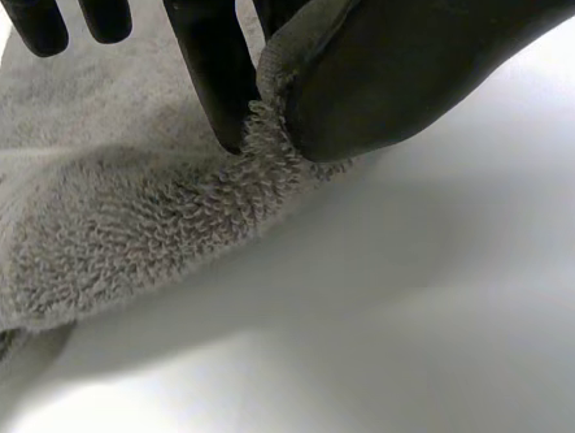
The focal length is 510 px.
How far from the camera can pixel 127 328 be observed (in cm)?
28.1

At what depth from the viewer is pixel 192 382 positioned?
24.9 cm

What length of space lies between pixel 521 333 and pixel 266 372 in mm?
109

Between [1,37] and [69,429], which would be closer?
[69,429]

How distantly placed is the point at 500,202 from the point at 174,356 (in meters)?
0.174

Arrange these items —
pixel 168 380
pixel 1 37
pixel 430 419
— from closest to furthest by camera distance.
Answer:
pixel 430 419 < pixel 168 380 < pixel 1 37

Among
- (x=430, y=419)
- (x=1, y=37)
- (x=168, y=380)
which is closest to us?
(x=430, y=419)

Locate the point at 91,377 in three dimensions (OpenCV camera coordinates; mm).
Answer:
(-105, 86, 272)

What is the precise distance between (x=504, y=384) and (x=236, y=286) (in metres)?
0.131

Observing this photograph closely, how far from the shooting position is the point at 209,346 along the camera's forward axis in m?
0.257

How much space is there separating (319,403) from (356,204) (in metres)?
0.099

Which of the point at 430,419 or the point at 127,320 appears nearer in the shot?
the point at 430,419

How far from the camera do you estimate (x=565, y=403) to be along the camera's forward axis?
0.190 m

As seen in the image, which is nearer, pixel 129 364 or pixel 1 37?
pixel 129 364

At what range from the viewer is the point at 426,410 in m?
0.205

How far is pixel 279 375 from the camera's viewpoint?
0.235 meters

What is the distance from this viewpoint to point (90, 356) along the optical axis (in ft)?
0.919

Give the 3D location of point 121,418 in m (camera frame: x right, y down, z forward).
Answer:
(-0.082, 0.100, 0.253)

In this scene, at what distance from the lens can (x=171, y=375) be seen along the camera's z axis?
0.838ft

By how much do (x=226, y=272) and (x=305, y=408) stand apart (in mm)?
84

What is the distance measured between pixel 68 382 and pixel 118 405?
1.56 inches

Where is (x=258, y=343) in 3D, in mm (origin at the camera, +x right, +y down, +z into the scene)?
(-14, 61, 247)

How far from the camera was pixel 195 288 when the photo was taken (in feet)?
0.912
